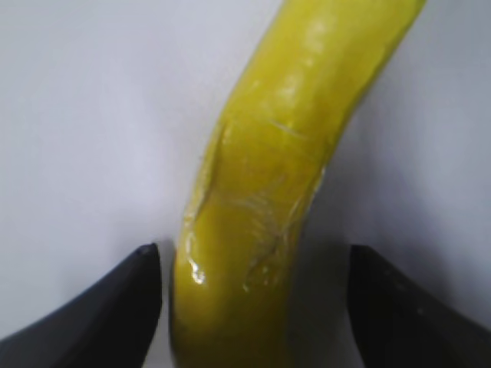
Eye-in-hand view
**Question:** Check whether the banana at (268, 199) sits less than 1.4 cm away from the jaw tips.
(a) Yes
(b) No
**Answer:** b

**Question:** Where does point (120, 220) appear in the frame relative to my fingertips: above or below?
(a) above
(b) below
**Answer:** a

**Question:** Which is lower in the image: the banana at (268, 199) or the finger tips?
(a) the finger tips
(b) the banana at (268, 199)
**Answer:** a

